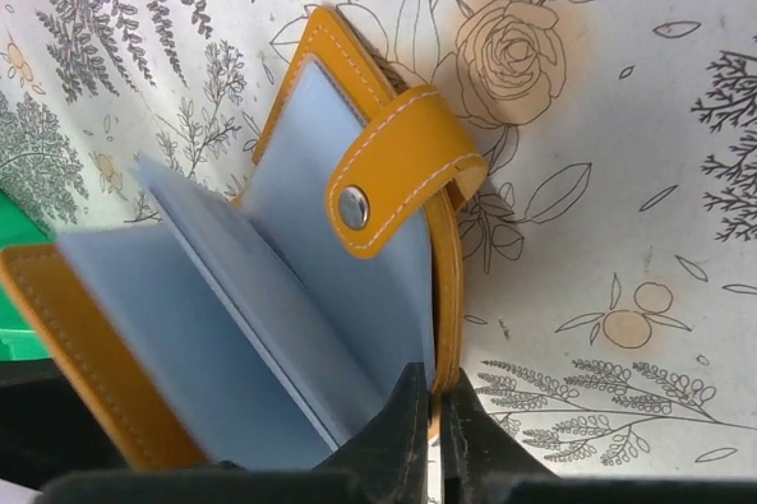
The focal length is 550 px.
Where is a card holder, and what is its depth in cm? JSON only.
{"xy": [313, 296], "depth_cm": 16.8}
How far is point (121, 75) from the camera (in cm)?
19.7
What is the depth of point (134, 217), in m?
0.24
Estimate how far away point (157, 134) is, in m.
0.20
